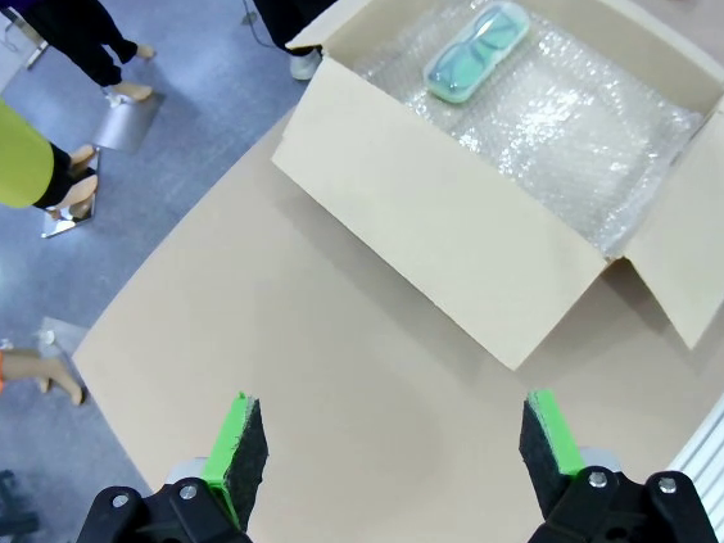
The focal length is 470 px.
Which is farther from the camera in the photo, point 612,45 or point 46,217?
point 46,217

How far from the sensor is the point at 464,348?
17.56 inches

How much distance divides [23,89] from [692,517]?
328.6 centimetres

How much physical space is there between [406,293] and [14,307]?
6.906 ft

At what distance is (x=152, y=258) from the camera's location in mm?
546

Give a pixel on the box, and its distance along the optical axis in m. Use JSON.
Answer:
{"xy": [516, 129], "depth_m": 0.486}

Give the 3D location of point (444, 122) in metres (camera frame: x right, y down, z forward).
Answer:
(0.094, -0.170, 0.506)

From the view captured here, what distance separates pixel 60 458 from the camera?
1489 mm

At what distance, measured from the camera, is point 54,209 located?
1735 millimetres

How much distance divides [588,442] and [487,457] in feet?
0.337

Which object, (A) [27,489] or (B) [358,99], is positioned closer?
(B) [358,99]

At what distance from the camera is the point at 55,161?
1.492 meters

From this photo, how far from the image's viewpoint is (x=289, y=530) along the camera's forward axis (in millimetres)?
435

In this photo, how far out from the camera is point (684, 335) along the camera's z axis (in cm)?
34.4

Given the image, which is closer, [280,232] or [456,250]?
[456,250]

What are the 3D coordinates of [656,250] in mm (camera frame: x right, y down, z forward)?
(248, -18, 337)

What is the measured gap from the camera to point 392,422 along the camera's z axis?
44.3 cm

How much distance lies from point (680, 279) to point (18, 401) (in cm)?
227.7
